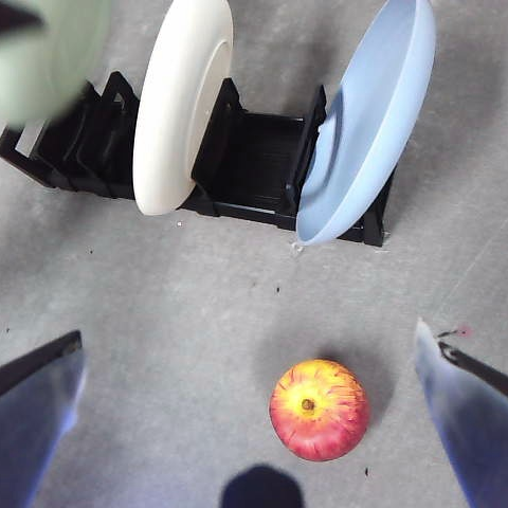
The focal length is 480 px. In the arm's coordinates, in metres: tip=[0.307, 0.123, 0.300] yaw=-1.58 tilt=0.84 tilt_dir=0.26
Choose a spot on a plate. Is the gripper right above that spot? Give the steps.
Plate: pixel (191, 58)
Where the gripper would land: (350, 427)
Error right in the picture ≈ -0.075 m
Error up in the picture ≈ 0.224 m
Picture right, in the arm's axes = (cos(yaw), sin(yaw)) = (cos(-1.58), sin(-1.58)) = (-0.009, -1.000)
Picture up, in the arm's axes = (-sin(yaw), cos(yaw)) = (1.000, -0.009)
Move = error right * picture right + error up * picture up = -0.075 * (-0.009, -1.000) + 0.224 * (1.000, -0.009) = (0.225, 0.073) m
Target = tip + move = (0.307, 0.123) + (0.225, 0.073) = (0.532, 0.196) m
Length of the move = sqrt(0.225^2 + 0.073^2) = 0.237 m
Lined up (within 0.02 m)? 0.237 >= 0.02, so no
